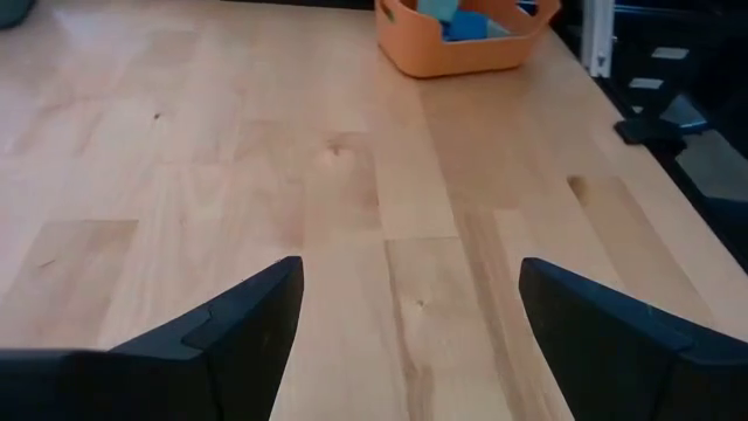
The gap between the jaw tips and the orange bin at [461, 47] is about 27.3 centimetres.
